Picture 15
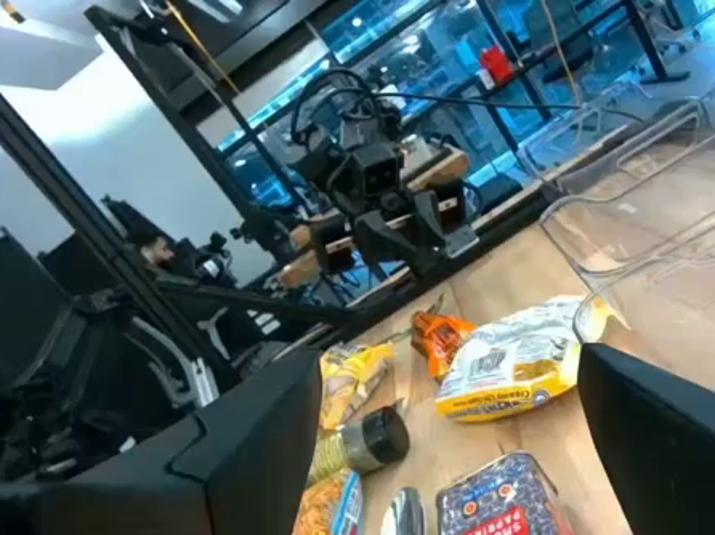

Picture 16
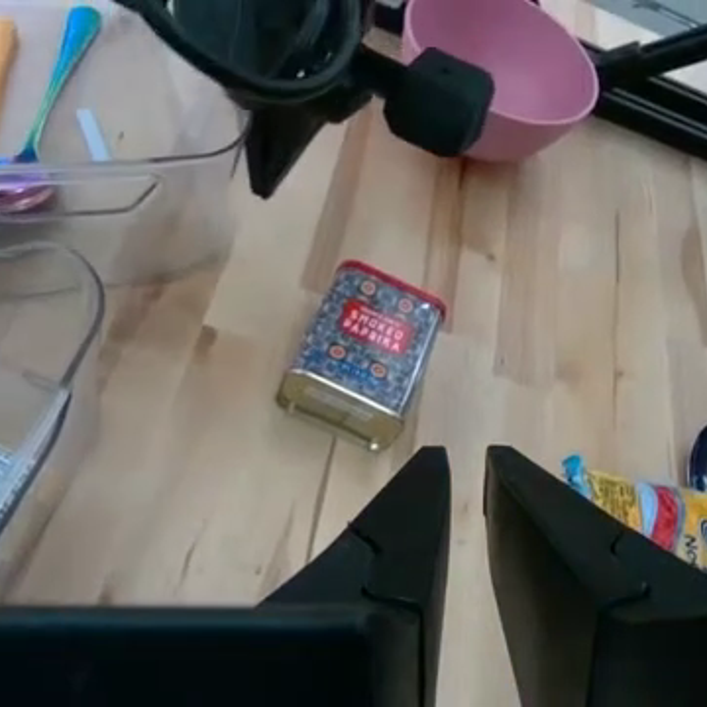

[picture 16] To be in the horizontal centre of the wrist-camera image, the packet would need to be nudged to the left.
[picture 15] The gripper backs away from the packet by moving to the left.
